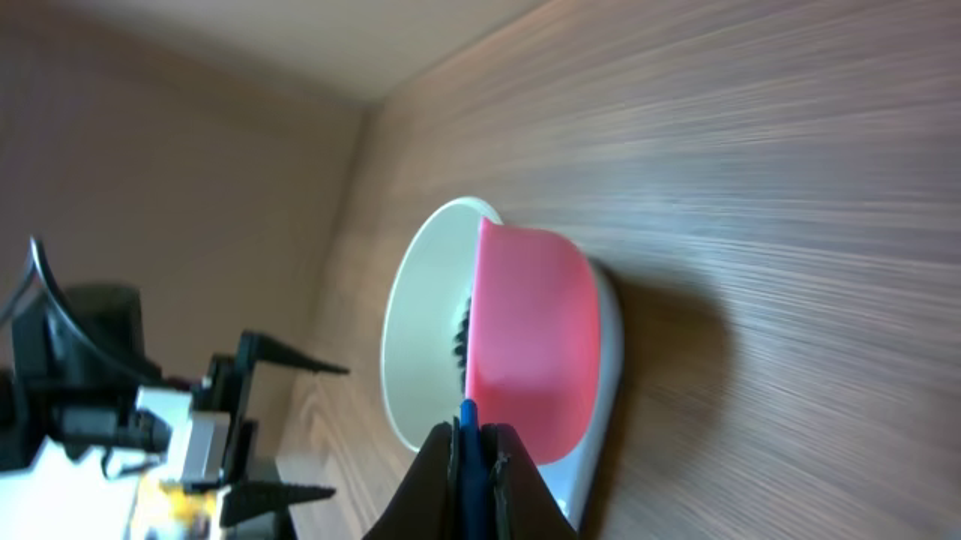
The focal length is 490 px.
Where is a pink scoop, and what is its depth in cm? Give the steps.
Pixel: (535, 320)
Endpoints: (469, 338), (598, 349)
Size in the image = √((598 − 469)² + (349 − 338)²) = 129 px
True size ≈ 3.6 cm
Depth = focal length × true size ÷ size in the image = 490 × 3.6 ÷ 129 = 13.7 cm
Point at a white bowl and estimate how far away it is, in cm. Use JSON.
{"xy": [431, 287], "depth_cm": 39.9}
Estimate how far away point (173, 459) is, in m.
0.294
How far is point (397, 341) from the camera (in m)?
0.389
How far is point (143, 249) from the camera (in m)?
0.863
